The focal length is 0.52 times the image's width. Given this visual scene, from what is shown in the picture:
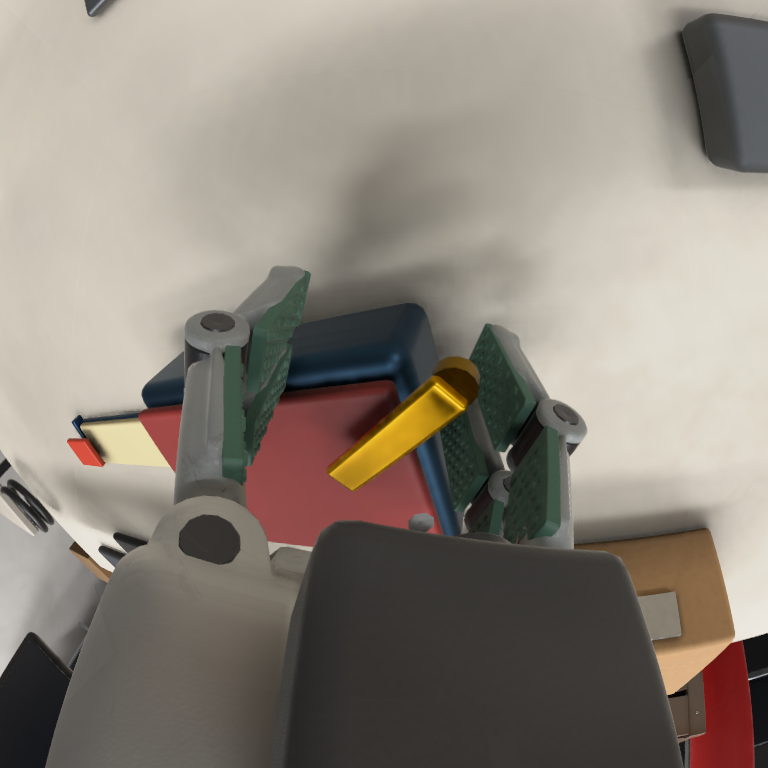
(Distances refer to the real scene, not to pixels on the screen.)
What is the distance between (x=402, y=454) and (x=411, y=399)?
22 millimetres

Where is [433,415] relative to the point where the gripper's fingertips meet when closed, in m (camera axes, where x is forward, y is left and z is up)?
(-0.024, -0.016, -0.011)

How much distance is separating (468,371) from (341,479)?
0.063 m

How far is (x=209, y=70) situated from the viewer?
0.434 ft

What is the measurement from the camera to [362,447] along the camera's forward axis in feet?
0.418

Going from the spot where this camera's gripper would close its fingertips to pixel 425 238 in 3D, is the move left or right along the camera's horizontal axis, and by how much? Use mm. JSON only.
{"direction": "right", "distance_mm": 19}

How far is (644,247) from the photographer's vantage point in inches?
5.27

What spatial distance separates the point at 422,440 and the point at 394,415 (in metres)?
0.012

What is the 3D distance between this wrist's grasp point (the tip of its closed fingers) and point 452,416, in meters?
0.034

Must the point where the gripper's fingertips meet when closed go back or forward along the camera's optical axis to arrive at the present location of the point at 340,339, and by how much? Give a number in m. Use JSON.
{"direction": "forward", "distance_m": 0.021}

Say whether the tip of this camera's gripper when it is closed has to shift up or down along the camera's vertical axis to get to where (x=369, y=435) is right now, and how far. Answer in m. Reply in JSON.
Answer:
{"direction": "down", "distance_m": 0.018}

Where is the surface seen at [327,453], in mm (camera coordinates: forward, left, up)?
(160, 23, -28)

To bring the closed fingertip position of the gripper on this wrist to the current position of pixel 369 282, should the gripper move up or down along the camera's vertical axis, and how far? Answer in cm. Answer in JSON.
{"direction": "up", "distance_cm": 4.4}

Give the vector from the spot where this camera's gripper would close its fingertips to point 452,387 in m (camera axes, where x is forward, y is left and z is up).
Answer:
(-0.027, -0.020, -0.003)

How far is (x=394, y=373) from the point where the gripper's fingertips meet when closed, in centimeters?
0.8

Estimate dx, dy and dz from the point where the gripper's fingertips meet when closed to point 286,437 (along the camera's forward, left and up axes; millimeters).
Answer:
(25, 39, -24)

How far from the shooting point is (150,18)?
11.6cm

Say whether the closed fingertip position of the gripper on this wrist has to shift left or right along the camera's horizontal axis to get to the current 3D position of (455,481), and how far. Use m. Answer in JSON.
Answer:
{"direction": "right", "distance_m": 0.026}

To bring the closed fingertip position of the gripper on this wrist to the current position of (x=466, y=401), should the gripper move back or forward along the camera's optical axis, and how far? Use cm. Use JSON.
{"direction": "back", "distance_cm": 2.6}

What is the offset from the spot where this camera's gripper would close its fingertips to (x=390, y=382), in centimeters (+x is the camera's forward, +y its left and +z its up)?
(0.2, -0.4, -0.2)
